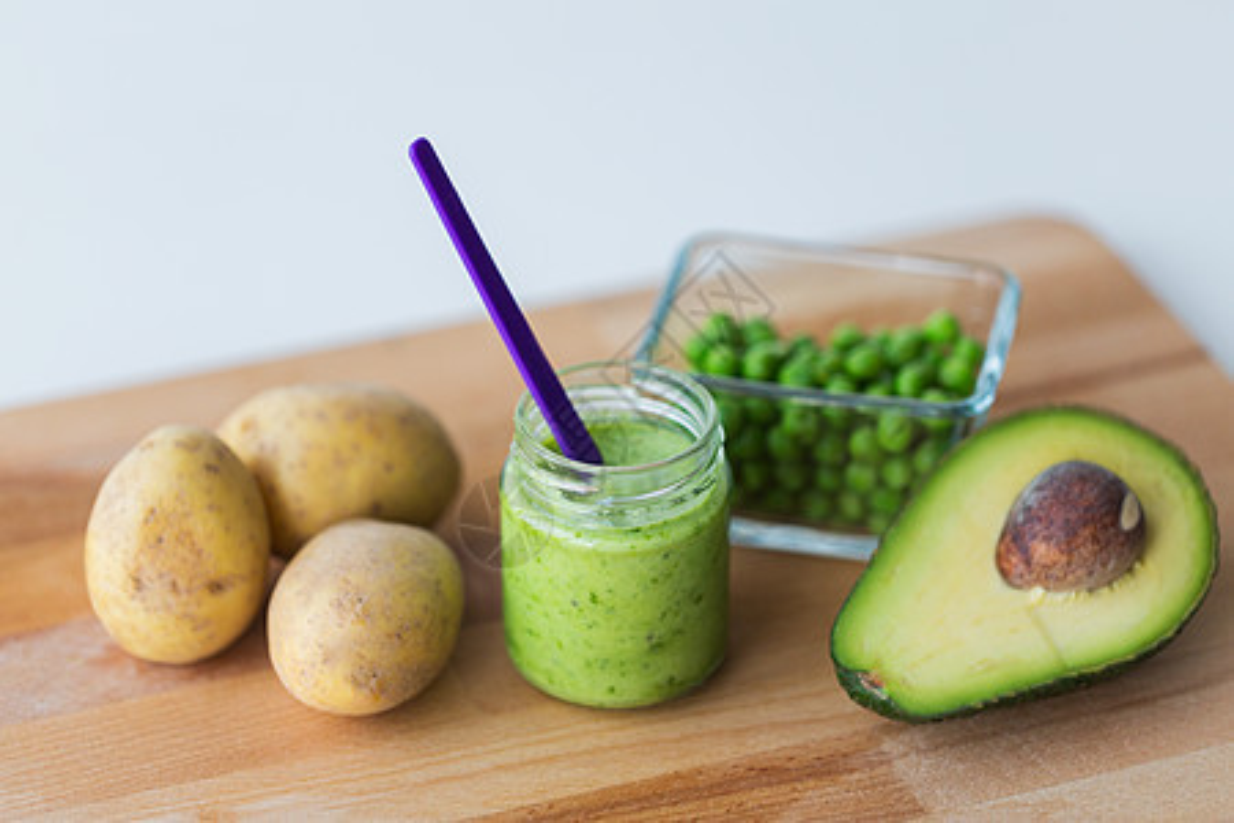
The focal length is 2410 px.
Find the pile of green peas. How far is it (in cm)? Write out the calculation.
Pixel: (835, 437)
Edge pixels: (725, 426), (972, 390)
Apparent size = √((972 - 725)² + (426 - 390)²) = 250 px
Physical size ≈ 7.6 cm
Depth = focal length · physical size / apparent size = 2410 · 7.6 / 250 = 73.3 cm
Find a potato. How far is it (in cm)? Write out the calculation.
Pixel: (341, 459)
Edge pixels: (220, 434), (459, 470)
Apparent size = √((459 - 220)² + (470 - 434)²) = 242 px
Physical size ≈ 7.1 cm
Depth = focal length · physical size / apparent size = 2410 · 7.1 / 242 = 70.7 cm
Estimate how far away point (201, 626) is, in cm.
68.4
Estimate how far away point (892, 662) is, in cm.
66.1
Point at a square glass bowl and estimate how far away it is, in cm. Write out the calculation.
Pixel: (843, 396)
Edge pixels: (640, 358), (996, 382)
Apparent size = √((996 - 640)² + (382 - 358)²) = 357 px
Physical size ≈ 11.1 cm
Depth = focal length · physical size / apparent size = 2410 · 11.1 / 357 = 74.9 cm
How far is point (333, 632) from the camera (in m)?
0.661
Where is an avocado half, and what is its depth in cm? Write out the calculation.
Pixel: (994, 624)
Edge pixels: (837, 673), (1202, 478)
Apparent size = √((1202 - 837)² + (673 - 478)²) = 414 px
Physical size ≈ 11.5 cm
Depth = focal length · physical size / apparent size = 2410 · 11.5 / 414 = 66.9 cm
